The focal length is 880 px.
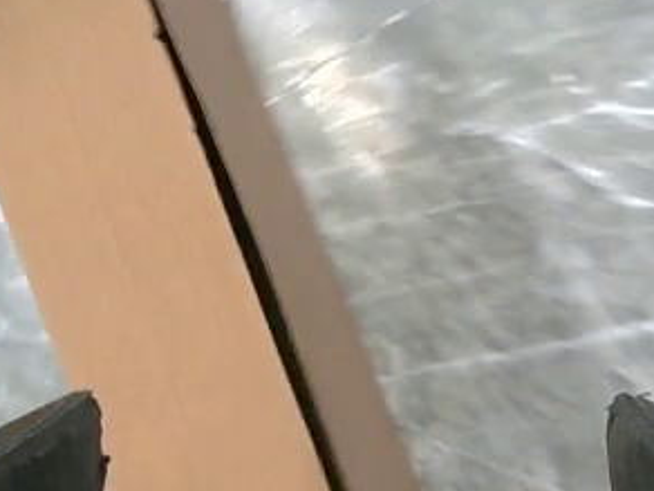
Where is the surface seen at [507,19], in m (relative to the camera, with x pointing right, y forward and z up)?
(0.087, 0.427, 0.108)

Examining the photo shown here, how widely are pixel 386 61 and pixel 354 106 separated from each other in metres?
0.026

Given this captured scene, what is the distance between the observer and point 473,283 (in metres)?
0.418

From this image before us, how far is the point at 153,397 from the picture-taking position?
236 millimetres

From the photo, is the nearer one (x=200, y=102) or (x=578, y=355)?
(x=200, y=102)

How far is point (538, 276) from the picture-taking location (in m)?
0.416

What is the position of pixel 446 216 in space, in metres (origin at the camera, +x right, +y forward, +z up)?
(0.058, 0.421, 0.014)

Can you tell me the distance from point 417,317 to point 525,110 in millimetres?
112

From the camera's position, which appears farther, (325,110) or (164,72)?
(325,110)

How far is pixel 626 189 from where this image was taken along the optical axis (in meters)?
0.417

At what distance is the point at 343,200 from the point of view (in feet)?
1.395

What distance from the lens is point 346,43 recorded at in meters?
0.431

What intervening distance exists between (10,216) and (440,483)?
0.247m

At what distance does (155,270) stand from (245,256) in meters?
0.024

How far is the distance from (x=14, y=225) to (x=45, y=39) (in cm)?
5.1

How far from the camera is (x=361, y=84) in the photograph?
1.408ft

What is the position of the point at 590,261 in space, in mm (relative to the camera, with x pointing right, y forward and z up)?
(126, 415, -8)

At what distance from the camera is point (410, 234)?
0.422 m

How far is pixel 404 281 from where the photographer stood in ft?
1.378

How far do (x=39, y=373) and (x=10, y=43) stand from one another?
22.1cm
